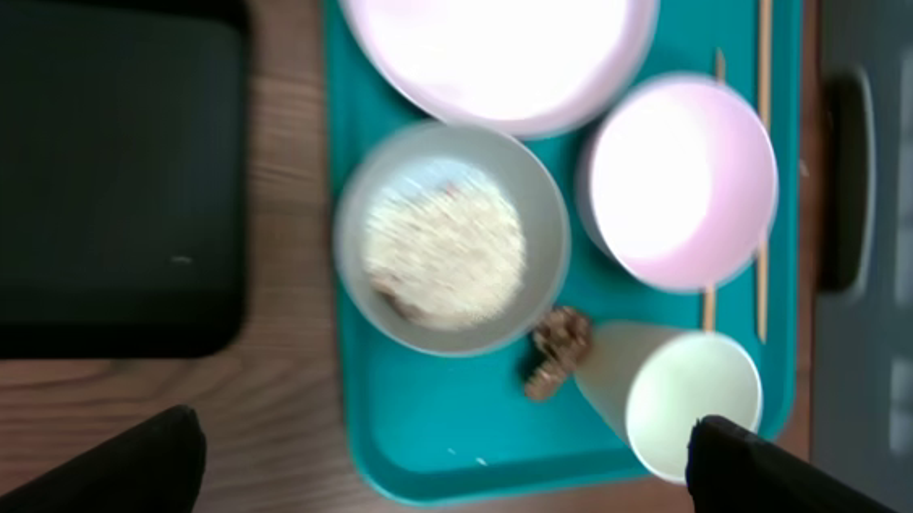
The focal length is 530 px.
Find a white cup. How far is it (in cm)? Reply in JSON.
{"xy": [664, 376], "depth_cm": 26.1}
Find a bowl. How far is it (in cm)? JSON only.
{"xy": [434, 152], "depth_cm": 29.5}
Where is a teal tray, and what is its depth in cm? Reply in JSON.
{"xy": [455, 442], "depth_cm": 32.7}
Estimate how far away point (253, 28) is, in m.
0.289
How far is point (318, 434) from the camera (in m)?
0.312
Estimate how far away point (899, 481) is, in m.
0.330
